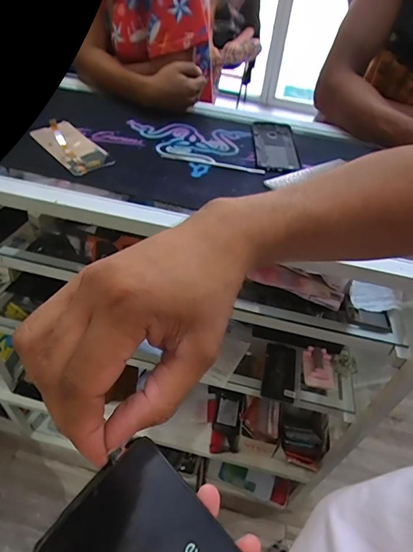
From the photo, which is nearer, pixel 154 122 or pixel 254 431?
pixel 154 122

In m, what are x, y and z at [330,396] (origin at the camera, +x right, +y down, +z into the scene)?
(0.275, 0.267, 0.856)

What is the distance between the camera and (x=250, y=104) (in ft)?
8.192

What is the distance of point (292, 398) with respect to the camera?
0.842 metres

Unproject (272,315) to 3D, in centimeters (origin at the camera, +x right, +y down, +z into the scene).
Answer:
(11.6, 6.9, 67.7)

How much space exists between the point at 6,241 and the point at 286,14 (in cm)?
186.4

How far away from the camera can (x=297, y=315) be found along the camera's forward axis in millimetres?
676

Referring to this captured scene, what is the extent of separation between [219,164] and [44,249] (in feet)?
2.065

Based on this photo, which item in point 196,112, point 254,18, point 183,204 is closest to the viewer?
point 183,204

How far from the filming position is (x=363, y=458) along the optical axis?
138.4 cm

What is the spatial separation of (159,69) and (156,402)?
2.125ft

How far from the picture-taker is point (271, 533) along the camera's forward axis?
3.857ft

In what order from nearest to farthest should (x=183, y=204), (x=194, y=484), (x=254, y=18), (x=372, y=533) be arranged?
(x=372, y=533), (x=183, y=204), (x=194, y=484), (x=254, y=18)

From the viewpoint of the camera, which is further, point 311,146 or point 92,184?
point 311,146

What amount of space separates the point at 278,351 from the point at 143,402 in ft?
2.593

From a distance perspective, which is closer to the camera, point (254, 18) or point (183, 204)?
point (183, 204)

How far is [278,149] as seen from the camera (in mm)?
655

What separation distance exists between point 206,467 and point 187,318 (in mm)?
1184

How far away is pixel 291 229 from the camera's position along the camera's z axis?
242mm

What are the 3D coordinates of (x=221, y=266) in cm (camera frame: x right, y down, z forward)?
(0.8, -0.5, 20.9)

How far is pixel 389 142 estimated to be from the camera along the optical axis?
66.2cm

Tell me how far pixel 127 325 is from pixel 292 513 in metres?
1.322

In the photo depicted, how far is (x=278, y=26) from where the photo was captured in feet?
6.180
